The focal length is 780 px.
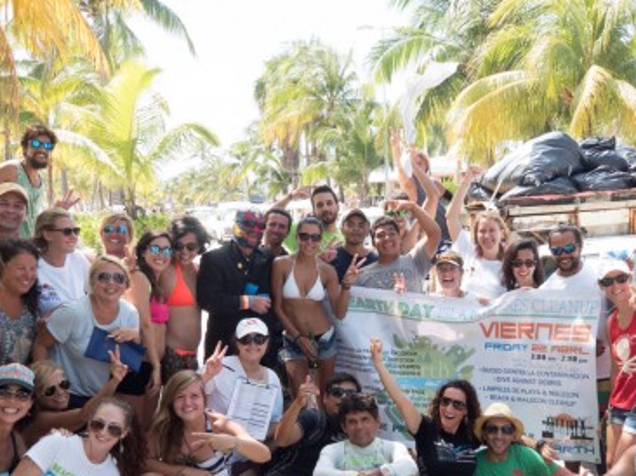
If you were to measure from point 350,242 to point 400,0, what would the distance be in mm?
20208

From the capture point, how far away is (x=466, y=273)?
21.4 ft

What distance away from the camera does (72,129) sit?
82.3 feet

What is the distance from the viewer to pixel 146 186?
25.3 metres

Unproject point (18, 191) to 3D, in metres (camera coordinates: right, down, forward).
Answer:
(-1.96, -0.27, 5.37)

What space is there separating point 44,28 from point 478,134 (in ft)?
41.0

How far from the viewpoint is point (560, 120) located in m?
19.4

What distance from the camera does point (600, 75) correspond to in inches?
703

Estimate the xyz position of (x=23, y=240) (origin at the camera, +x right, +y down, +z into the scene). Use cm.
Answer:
(-174, 4, 481)

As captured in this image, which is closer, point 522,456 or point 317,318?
point 522,456

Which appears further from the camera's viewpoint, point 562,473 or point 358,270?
point 358,270

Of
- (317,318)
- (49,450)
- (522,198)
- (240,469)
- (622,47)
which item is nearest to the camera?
(49,450)

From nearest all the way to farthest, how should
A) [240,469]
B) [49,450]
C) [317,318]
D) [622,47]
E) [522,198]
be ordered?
[49,450] → [240,469] → [317,318] → [522,198] → [622,47]

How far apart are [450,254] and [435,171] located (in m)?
27.3

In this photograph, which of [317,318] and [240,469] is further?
[317,318]

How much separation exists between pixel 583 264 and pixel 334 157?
1447 inches

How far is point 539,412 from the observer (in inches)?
213

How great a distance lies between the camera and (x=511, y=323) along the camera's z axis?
18.2ft

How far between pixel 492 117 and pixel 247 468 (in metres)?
16.0

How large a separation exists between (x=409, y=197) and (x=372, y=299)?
1.64 m

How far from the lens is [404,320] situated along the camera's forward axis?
19.3 ft

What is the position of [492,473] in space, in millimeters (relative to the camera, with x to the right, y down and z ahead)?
(1082, 1454, 4615)

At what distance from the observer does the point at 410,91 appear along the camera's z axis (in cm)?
811
